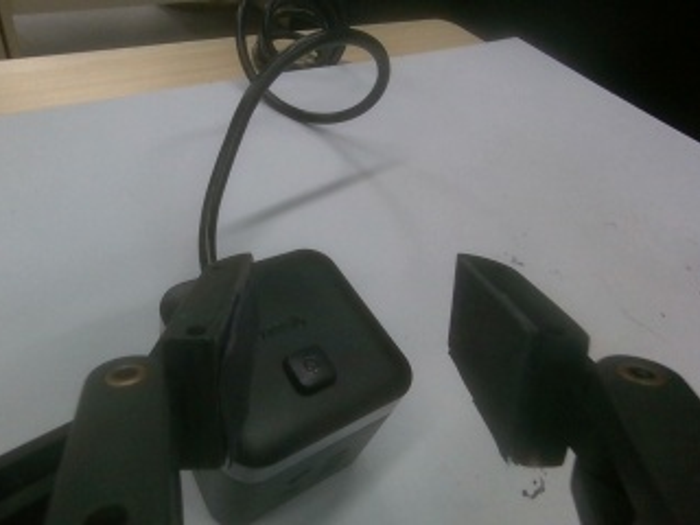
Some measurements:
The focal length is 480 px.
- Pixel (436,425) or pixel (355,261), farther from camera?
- pixel (355,261)
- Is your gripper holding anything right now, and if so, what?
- Nothing is gripped.
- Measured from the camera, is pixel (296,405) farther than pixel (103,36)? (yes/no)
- no
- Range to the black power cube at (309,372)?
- 12.7 cm
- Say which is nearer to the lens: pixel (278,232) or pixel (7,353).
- pixel (7,353)
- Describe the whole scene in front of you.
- Your two dark gripper fingers are spread open above a white surface, with a black cube-like device near the left finger. A dark cable runs from the device toward the back and loops near a light wooden edge. The upper right of the background is very dark.
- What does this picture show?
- It shows a black cube-shaped device with a button on top and a thick cable, sitting on a white surface between the open jaws of a gripper.
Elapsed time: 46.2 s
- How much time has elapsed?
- 46.2 seconds have elapsed.
